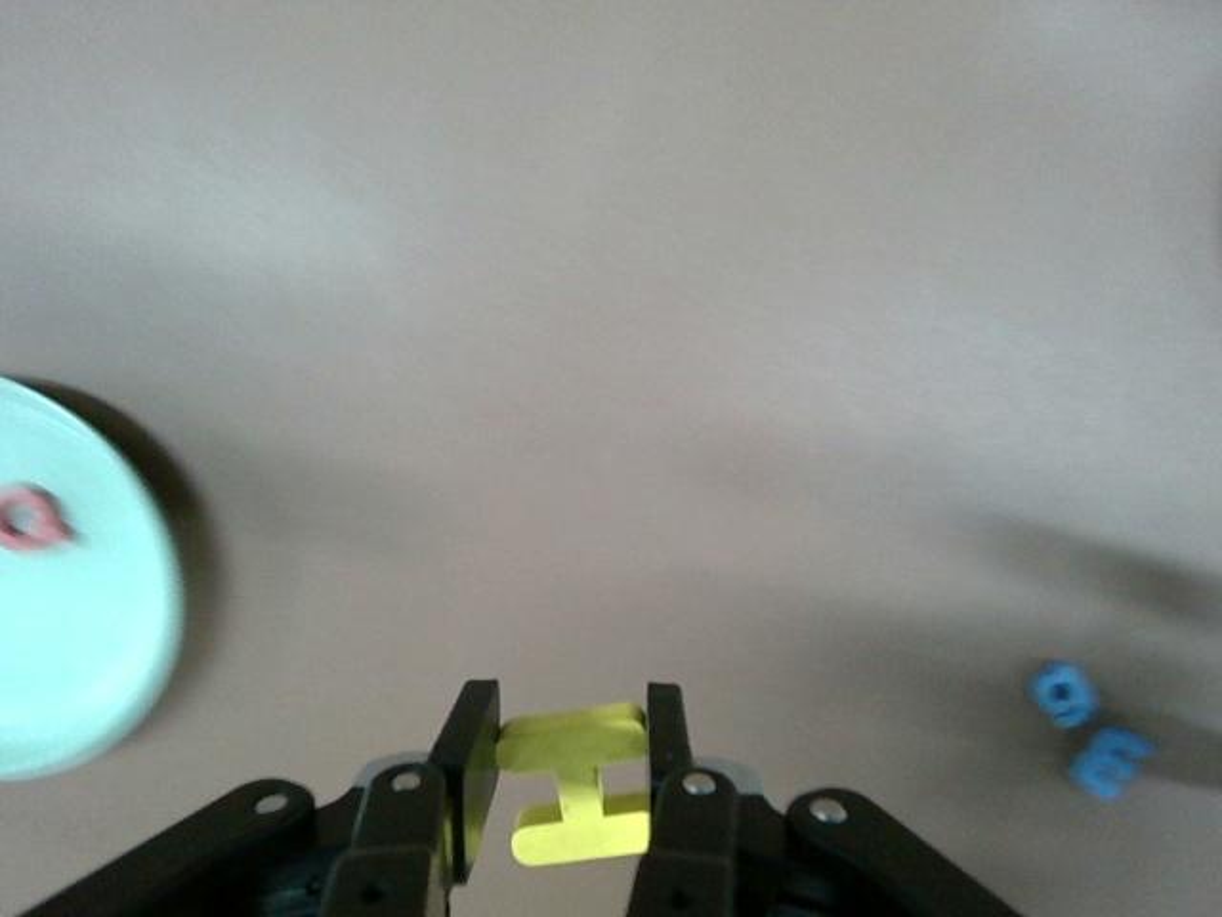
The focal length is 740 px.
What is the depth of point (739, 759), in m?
0.394
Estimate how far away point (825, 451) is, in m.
0.369
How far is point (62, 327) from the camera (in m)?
0.354
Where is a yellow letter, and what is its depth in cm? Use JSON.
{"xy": [573, 784], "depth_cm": 14.7}
